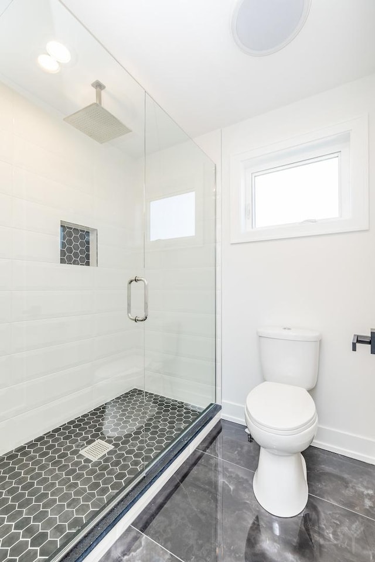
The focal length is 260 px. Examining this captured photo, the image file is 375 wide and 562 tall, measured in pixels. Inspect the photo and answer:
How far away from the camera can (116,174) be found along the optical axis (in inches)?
83.3

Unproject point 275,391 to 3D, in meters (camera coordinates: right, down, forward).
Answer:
(0.50, 0.63, 1.46)

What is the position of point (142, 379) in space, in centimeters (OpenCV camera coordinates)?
(-35, 77, 201)

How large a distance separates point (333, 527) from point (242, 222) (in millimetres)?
1768

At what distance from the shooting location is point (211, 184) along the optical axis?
2.10 metres

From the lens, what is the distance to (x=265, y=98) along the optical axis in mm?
1753

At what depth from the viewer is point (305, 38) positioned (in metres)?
1.33

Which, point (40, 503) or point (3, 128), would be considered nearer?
point (40, 503)

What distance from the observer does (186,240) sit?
194 cm

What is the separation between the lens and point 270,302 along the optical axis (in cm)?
186

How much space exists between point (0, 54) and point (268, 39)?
4.53 feet

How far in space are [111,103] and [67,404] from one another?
6.87 ft

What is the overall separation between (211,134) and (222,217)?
709mm

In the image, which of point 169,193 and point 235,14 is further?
point 169,193

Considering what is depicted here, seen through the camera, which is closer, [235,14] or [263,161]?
[235,14]

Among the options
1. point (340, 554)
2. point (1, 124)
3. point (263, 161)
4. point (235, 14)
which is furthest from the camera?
point (263, 161)

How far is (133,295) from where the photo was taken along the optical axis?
2002mm

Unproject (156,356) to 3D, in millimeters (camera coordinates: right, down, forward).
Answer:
(-226, 553, 1890)

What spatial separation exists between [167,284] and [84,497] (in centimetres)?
125

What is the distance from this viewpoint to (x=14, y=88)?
151cm

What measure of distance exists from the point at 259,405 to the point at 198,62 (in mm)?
1929

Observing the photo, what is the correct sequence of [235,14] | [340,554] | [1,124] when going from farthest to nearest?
[1,124], [235,14], [340,554]

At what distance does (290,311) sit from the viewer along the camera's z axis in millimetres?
1786
